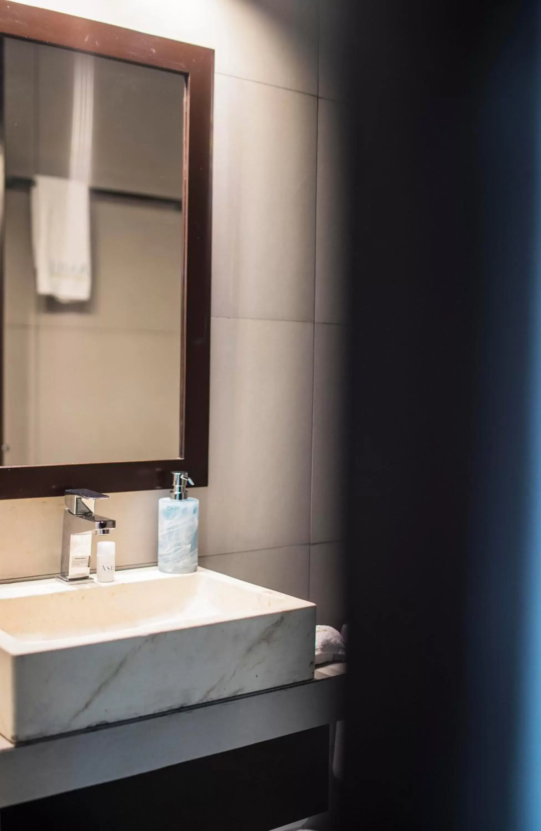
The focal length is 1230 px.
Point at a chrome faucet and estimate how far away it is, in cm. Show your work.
Position in the image: (81, 533)
Opposite edges: (72, 582), (88, 490)
Span in the image = √((88 - 72)² + (582 - 490)²) = 93 px
Physical span ≈ 15.9 cm
Depth = focal length · physical span / span in the image = 1230 · 15.9 / 93 = 210.3 cm
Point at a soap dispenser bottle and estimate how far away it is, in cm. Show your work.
Position in the image: (178, 528)
Opposite edges: (176, 573), (180, 470)
Span in the image = √((180 - 176)² + (573 - 470)²) = 103 px
Physical span ≈ 18.6 cm
Depth = focal length · physical span / span in the image = 1230 · 18.6 / 103 = 222.1 cm
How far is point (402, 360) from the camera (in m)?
1.054
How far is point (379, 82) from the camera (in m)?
1.058
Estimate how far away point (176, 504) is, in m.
2.220
